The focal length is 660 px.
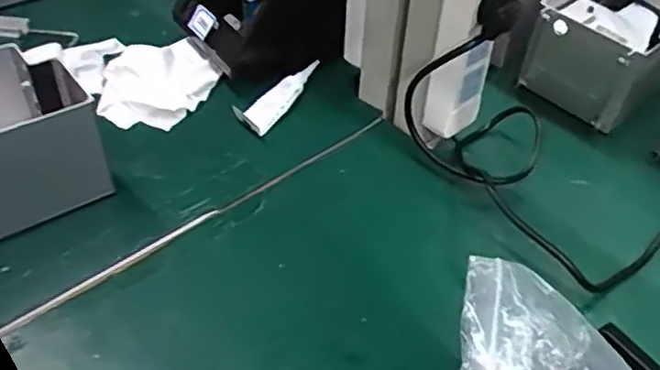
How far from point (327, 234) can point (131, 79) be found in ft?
0.96

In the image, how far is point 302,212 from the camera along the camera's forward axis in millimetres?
616

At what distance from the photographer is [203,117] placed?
2.300ft

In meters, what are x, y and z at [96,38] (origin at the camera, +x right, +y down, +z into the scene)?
(-0.277, -0.175, 0.784)

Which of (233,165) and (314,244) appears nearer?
(314,244)

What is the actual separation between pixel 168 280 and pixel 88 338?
7.6cm

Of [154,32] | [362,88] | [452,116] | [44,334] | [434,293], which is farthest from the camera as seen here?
[154,32]

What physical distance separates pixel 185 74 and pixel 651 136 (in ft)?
1.68

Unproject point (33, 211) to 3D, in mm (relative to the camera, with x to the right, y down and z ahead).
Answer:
(-256, 23, 569)

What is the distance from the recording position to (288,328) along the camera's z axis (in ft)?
1.72

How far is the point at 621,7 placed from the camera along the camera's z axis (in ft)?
2.48

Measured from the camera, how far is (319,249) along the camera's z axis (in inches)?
22.83

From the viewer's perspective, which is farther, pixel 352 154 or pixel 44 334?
pixel 352 154

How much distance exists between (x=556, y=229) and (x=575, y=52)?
205mm

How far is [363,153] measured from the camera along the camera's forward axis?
0.68 m

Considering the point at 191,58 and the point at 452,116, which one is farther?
the point at 191,58

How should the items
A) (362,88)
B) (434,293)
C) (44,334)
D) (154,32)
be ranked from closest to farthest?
(44,334) → (434,293) → (362,88) → (154,32)

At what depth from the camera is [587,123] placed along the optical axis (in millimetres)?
730

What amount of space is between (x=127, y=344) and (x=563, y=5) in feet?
1.90

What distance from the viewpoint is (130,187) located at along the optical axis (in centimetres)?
60.7

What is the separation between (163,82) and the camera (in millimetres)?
719

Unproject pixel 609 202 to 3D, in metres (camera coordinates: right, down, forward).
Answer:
(0.283, 0.018, 0.670)

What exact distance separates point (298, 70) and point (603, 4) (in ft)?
1.18
